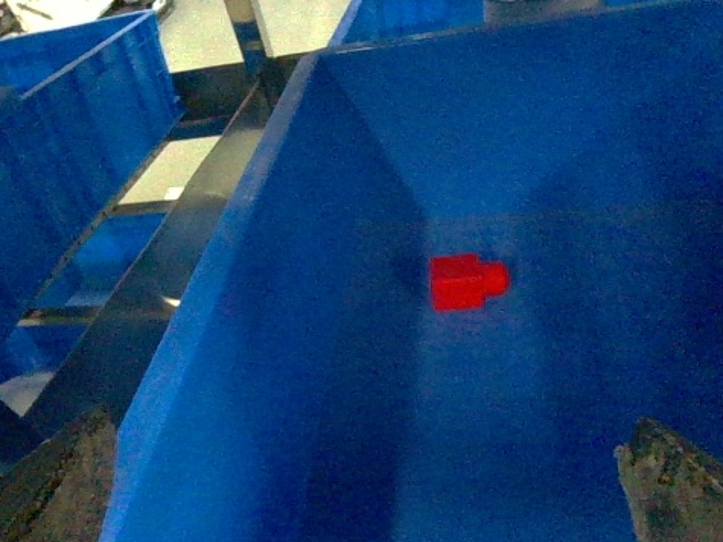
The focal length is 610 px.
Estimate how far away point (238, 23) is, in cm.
86.3
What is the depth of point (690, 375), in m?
0.39
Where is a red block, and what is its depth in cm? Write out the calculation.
Pixel: (469, 280)
Endpoints: (429, 282), (510, 282)
Size in the image = 510 - 429 = 81 px
True size ≈ 6.2 cm
Distance = focal length · true size / size in the image = 610 · 6.2 / 81 = 46.7 cm
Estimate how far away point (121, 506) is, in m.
0.20
